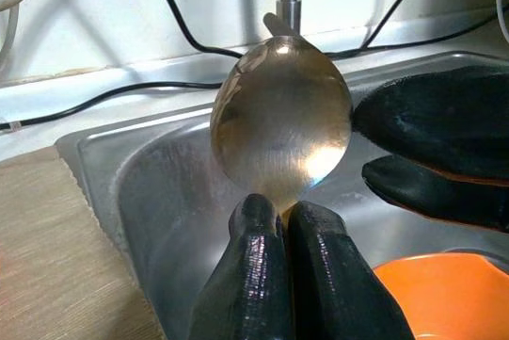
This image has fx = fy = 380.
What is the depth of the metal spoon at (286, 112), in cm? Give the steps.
True size ≈ 5.1 cm
Edge pixels: (240, 186), (323, 55)
Size in the image = √((323 - 240)² + (186 - 55)²) = 155 px
Distance from the camera = focal length · true size / size in the image = 380 · 5.1 / 155 = 12.5 cm
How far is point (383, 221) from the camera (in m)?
0.531
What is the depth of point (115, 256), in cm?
20.3
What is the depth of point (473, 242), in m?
0.492
